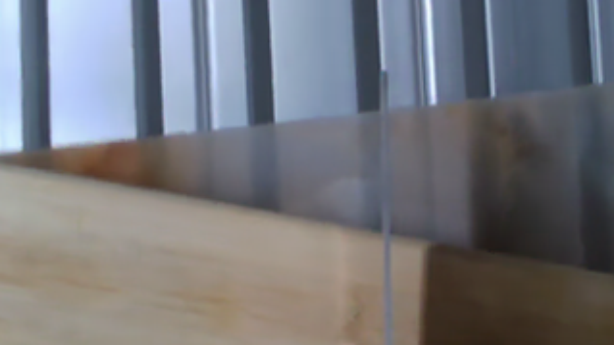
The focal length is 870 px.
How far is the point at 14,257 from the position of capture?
30.1 cm

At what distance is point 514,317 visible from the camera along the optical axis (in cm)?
28.3

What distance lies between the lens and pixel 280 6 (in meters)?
0.326

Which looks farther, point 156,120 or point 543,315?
point 156,120

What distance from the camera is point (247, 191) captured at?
12.40 inches

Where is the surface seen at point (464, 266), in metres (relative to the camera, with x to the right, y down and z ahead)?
(0.053, 0.032, 0.288)

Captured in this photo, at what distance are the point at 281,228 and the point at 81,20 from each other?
109 millimetres

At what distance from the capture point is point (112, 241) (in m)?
0.299

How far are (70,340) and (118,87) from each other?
9.1 cm

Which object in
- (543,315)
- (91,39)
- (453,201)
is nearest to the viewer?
(543,315)

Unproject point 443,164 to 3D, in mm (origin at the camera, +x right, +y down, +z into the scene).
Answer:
(49, -3, 310)

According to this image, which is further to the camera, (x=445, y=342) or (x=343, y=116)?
(x=343, y=116)

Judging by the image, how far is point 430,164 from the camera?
1.020ft

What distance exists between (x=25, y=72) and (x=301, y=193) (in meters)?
0.108

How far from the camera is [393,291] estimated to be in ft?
0.946

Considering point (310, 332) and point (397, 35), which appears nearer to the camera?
point (310, 332)

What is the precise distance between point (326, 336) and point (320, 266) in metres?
0.023

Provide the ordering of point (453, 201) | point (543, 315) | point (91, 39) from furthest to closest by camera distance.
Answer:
point (91, 39)
point (453, 201)
point (543, 315)

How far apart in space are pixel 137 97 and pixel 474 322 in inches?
5.70

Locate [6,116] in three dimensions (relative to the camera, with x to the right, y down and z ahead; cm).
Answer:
(-10.6, -1.9, 32.8)

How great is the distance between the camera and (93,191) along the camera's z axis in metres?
0.302

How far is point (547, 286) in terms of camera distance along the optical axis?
0.932 feet

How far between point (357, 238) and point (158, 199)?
6.8 cm
